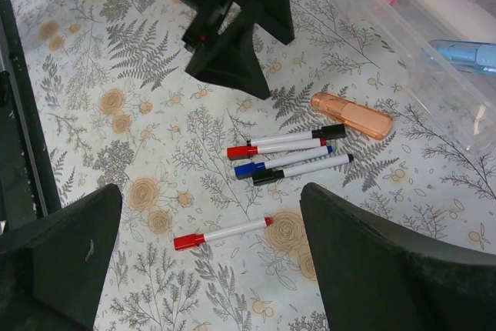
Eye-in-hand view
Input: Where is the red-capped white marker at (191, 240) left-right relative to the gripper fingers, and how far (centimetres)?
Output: 2.1 cm to the left
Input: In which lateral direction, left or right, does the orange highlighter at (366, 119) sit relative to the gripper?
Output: right
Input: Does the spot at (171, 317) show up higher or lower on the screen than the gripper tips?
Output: lower
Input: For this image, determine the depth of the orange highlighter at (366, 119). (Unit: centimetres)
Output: 33.9 cm
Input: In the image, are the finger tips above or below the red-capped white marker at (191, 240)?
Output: above
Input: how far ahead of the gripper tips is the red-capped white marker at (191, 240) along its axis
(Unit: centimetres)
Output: 7.0 cm
